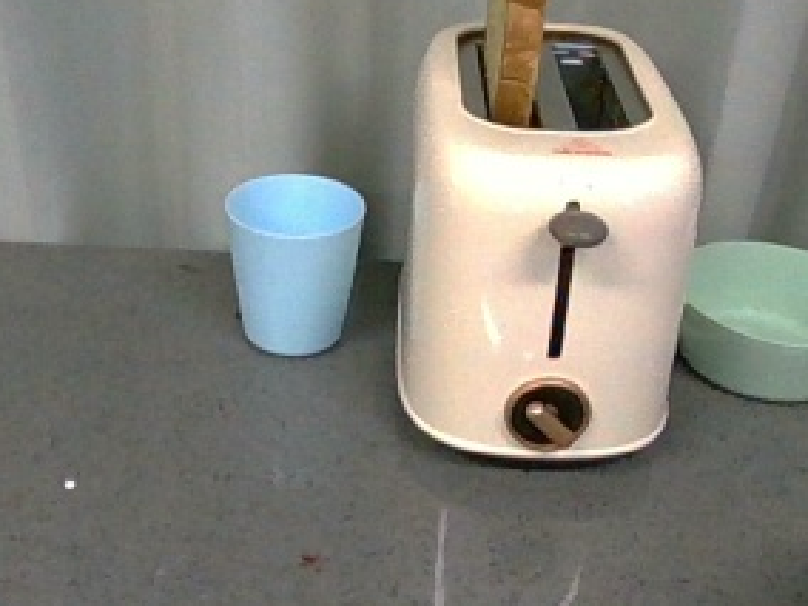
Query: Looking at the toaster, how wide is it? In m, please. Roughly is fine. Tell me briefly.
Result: The toaster: about 0.13 m.
